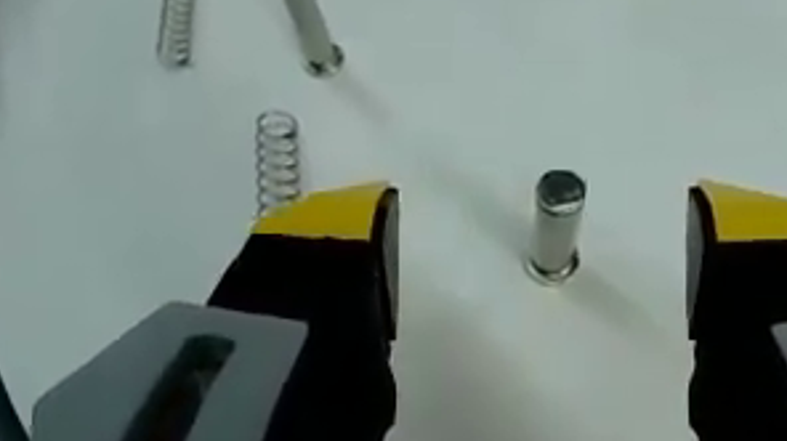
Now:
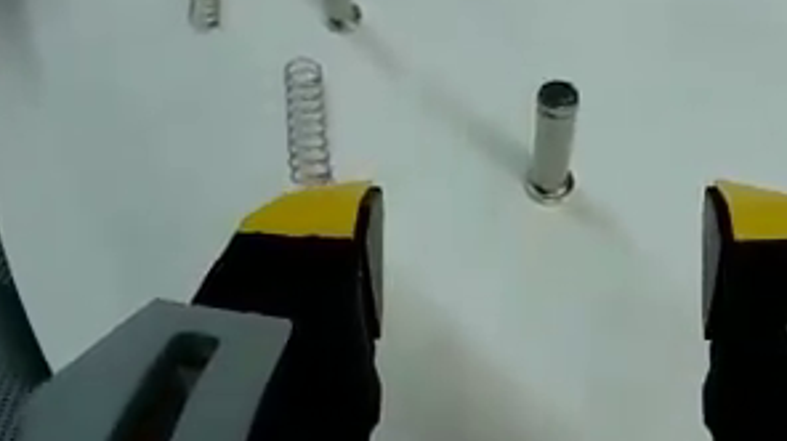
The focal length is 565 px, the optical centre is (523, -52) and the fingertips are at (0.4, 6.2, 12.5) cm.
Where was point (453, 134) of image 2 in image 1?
[442, 198]
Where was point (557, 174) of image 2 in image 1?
[559, 257]
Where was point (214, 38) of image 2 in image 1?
[184, 78]
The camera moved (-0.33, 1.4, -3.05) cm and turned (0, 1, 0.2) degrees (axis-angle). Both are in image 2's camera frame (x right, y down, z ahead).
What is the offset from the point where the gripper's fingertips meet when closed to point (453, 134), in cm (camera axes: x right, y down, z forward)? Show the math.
Same point in image 1: (442, 198)
Lens distortion: too large to triangulate
Depth ≈ 20.2 cm
Right of the camera ≈ -2.6 cm
Down from the camera ≈ 6.9 cm
Offset = (right, down, depth) - fingertips = (-2.6, 6.9, 20.2) - (0.4, 6.2, 12.5) = (-3.0, 0.7, 7.7) cm
If I closed now, would that point be between the fingertips? no
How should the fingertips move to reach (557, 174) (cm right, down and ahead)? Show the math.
Same point in image 1: (559, 257)
Lens distortion: too large to triangulate
Depth ≈ 17.4 cm
Right of the camera ≈ 1.1 cm
Down from the camera ≈ 7.4 cm
Offset = (right, down, depth) - fingertips = (1.1, 7.4, 17.4) - (0.4, 6.2, 12.5) = (0.7, 1.2, 4.9) cm
If I closed now, would that point be between the fingertips? no
